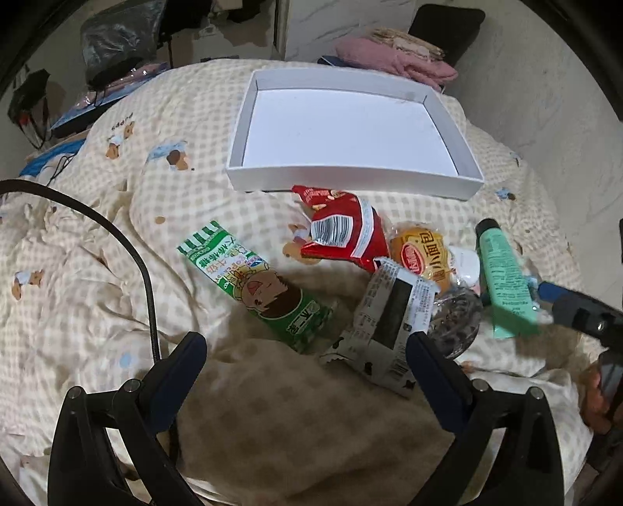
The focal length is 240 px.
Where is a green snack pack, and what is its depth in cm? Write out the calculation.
Position in the image: (243, 274)
Endpoints: (239, 301), (268, 263)
Size in pixels = √((268 − 239)² + (301 − 263)²) = 48 px
True size ≈ 3.2 cm
Depth = focal length × true size ÷ size in pixels = 240 × 3.2 ÷ 48 = 16.0 cm
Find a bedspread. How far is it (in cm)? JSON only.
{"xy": [165, 169], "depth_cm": 19.0}
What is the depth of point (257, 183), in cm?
18.2
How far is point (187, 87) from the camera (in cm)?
23.0
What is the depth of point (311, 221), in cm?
17.2
